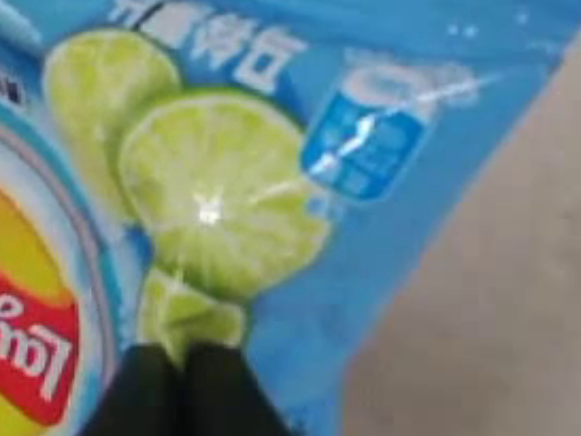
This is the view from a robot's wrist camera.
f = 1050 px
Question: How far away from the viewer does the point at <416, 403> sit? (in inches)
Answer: 10.4 in

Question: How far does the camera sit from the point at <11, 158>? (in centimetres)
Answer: 13.6 cm

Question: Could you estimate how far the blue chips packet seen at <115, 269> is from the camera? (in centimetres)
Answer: 13.0 cm

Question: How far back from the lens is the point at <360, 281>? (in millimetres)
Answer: 130 mm

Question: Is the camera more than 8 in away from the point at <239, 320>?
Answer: No

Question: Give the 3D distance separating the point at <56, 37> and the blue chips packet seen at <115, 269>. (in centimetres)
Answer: 3.1 cm

